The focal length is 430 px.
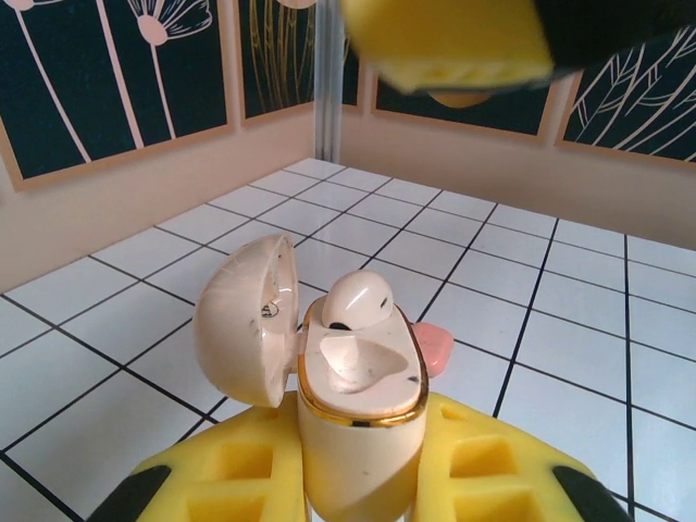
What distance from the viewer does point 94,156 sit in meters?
0.505

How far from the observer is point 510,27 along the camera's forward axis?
10.0cm

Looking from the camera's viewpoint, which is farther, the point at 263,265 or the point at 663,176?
the point at 663,176

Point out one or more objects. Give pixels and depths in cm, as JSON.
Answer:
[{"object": "beige charging case", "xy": [353, 402], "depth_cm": 6.4}, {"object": "lid", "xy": [245, 321], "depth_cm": 6.2}]

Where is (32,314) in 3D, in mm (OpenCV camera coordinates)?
(-319, 52, 433)

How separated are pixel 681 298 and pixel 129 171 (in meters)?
0.709

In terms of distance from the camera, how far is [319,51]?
0.829 m

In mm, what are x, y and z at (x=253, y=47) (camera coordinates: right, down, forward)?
(-147, -345, 682)

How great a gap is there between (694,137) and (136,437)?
2.649 ft

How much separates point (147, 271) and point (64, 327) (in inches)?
4.47

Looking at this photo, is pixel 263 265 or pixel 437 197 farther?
pixel 437 197

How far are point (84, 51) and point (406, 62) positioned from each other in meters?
0.507

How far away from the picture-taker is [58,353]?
389 mm

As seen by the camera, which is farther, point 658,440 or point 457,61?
point 658,440

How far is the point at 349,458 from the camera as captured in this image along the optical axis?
0.210 ft

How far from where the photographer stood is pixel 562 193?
29.39 inches

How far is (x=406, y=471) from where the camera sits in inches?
2.64

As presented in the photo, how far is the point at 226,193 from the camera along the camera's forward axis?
28.47 inches
